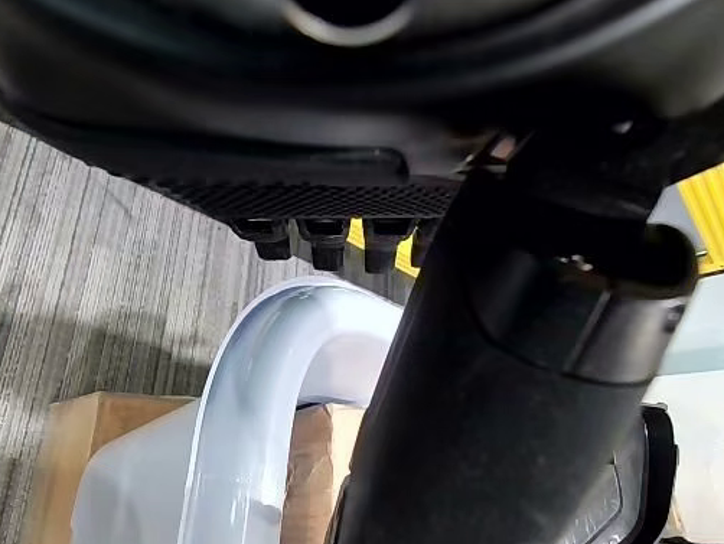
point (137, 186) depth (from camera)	593 millimetres
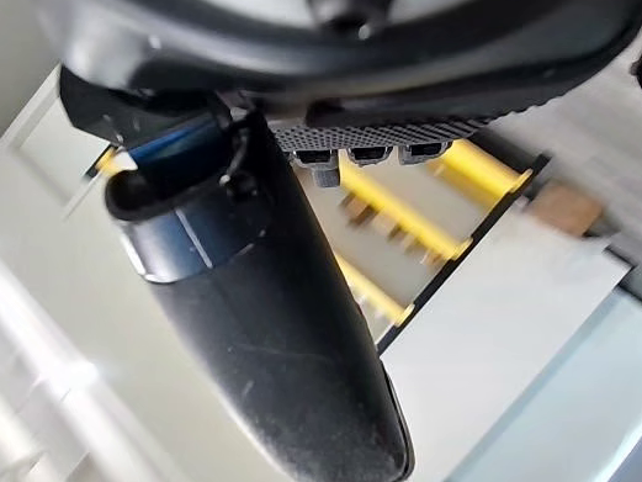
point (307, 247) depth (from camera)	63 millimetres
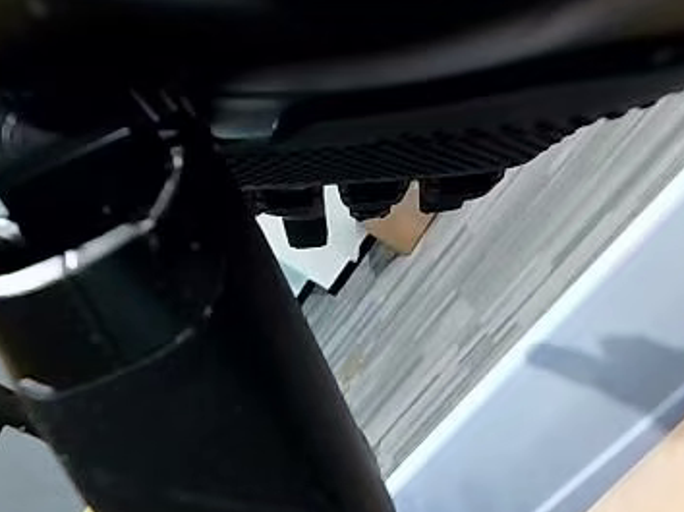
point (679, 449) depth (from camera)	295 millimetres
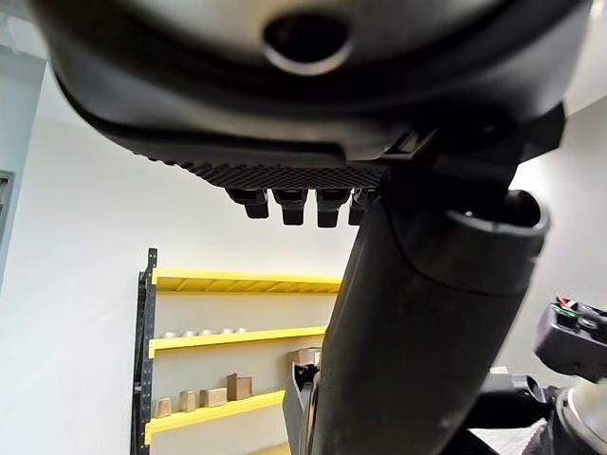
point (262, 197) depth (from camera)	133 millimetres
